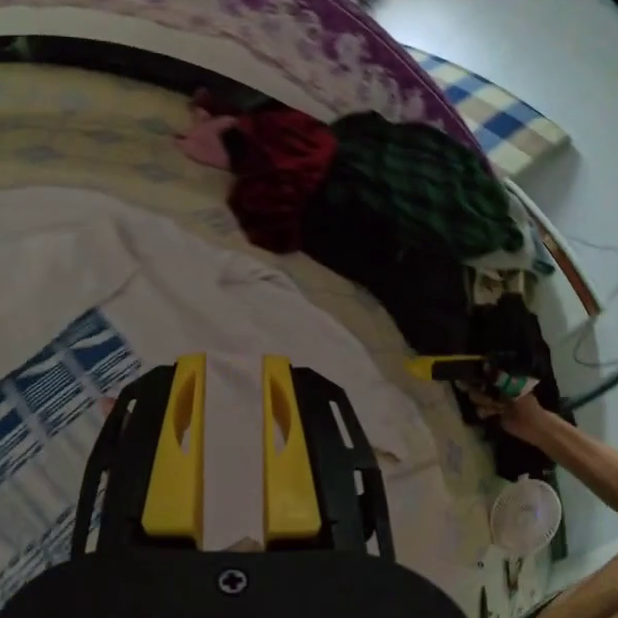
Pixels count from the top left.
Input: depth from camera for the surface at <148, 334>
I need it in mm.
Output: 261 millimetres.
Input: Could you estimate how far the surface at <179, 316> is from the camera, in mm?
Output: 299 millimetres.
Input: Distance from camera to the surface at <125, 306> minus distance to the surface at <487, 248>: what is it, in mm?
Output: -518 millimetres.
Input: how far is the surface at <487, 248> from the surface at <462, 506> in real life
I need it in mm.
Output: 683 millimetres.
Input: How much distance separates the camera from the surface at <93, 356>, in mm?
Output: 208 millimetres.
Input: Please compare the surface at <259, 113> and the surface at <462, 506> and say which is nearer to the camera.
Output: The surface at <462, 506>.
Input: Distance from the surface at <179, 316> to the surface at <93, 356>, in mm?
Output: 108 millimetres.
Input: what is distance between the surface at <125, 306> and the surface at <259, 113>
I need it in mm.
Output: 774 millimetres.
